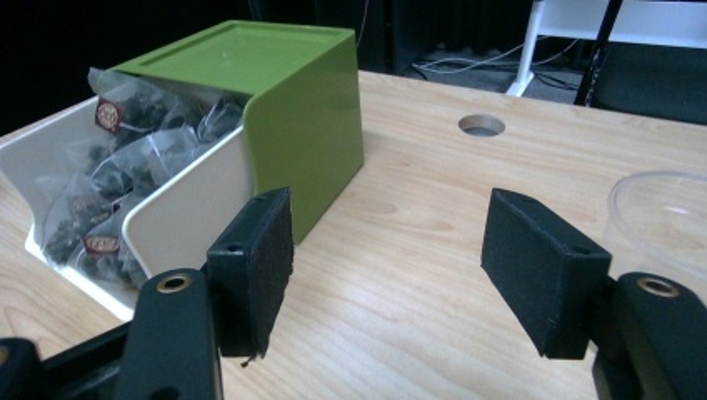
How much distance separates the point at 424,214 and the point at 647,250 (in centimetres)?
16.6

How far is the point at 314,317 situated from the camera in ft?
0.789

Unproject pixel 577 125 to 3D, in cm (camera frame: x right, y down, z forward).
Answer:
(24.1, -7.9, 38.6)

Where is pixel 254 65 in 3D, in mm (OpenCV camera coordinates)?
(-69, -93, 251)

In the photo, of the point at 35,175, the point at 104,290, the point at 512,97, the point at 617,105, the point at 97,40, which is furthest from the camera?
the point at 97,40

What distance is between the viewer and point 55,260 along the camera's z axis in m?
0.215

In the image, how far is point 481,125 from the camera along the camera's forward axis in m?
0.427

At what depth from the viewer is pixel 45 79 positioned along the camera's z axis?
87.8 cm

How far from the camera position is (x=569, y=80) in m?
1.719

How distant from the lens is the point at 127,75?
0.818ft

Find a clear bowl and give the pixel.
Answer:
[662, 210]

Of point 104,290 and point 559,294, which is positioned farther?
point 104,290

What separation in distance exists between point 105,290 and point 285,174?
0.124m

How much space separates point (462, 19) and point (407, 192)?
2.019 metres

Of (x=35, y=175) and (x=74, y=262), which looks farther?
(x=35, y=175)

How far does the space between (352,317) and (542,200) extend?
19.1cm

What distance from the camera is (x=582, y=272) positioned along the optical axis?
69 mm

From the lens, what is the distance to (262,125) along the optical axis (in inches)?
8.41
